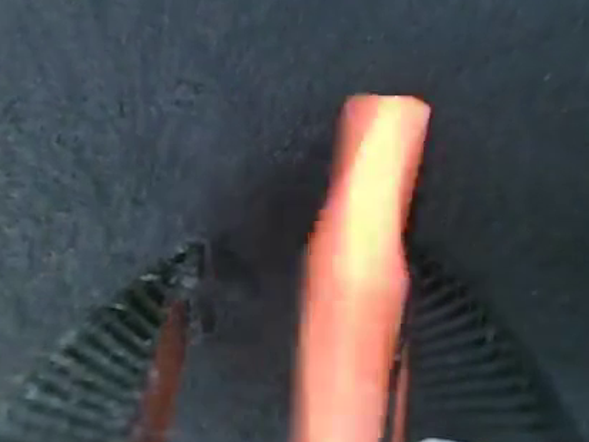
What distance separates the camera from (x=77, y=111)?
0.361 feet

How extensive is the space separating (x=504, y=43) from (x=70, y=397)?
0.09 m

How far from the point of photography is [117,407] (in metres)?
0.09

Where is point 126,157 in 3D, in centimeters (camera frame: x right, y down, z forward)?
(-3.0, -1.1, 11.4)

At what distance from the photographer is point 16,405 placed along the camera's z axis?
0.291 feet

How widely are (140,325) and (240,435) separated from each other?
0.05 metres

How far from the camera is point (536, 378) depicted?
0.10 m

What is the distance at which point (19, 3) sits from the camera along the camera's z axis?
102 millimetres

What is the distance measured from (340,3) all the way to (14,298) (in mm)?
83

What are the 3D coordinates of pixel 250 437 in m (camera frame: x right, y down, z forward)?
(-0.010, 0.046, 0.141)

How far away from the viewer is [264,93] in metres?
0.11

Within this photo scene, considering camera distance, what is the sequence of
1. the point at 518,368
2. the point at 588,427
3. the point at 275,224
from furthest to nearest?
the point at 588,427 → the point at 275,224 → the point at 518,368

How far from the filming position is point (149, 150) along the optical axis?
11.4cm

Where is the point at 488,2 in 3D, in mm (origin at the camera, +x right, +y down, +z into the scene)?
(32, -36, 106)

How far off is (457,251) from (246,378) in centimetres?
4.9

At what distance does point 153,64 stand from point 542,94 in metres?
0.07

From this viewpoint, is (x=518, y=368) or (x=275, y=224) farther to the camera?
(x=275, y=224)

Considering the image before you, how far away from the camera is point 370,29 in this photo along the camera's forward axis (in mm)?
107

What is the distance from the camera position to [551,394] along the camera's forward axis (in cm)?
9.4

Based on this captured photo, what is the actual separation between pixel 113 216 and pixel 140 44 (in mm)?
32

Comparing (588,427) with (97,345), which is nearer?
(97,345)

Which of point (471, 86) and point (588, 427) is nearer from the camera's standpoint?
point (471, 86)

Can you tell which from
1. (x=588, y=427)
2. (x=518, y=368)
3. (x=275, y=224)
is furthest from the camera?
(x=588, y=427)
